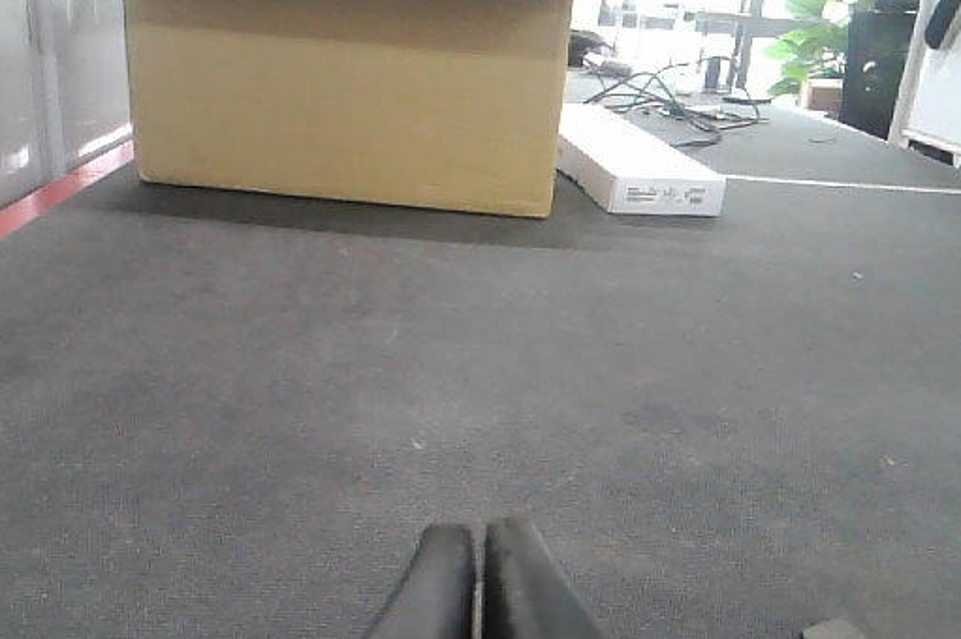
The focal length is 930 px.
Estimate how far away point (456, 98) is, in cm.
97.9
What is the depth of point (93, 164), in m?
1.141
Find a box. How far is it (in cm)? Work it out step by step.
Location: (296, 74)
Opposite edges: (127, 58), (560, 98)
Apparent span = √((560 - 127)² + (98 - 58)²) = 435 px
True span ≈ 45.0 cm
Depth = focal length · true span / apparent span = 930 · 45.0 / 435 = 96.2 cm
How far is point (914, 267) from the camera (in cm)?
96.8
